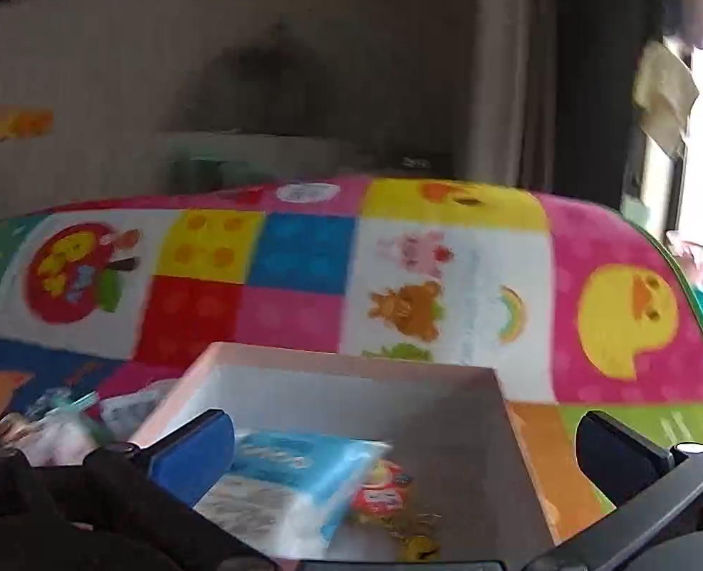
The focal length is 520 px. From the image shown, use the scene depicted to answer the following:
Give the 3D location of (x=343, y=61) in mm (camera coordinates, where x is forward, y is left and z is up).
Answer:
(1284, 29, 575)

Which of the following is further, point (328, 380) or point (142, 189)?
point (142, 189)

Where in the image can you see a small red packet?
(379, 492)

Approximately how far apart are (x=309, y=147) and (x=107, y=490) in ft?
3.734

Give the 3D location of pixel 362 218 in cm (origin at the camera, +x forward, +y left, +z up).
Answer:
(54.4, -1.1, 6.8)

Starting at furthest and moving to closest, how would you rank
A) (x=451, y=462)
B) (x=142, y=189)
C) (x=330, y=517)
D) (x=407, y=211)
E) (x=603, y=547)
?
(x=142, y=189) → (x=407, y=211) → (x=451, y=462) → (x=330, y=517) → (x=603, y=547)

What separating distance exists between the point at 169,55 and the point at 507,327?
4.187 feet

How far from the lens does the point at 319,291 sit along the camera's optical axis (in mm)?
501

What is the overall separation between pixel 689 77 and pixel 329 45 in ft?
3.306

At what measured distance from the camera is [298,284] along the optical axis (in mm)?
505

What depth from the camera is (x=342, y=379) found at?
358mm

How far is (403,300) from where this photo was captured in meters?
0.495

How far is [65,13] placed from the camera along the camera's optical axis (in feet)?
4.410

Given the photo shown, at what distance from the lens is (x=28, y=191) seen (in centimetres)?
123.6

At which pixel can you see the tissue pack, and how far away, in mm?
(295,476), 244 mm

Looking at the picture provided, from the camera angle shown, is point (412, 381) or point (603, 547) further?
point (412, 381)

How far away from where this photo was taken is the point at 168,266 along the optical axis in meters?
0.519

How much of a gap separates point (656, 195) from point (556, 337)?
3287mm

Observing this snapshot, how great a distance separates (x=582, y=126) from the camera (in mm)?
935
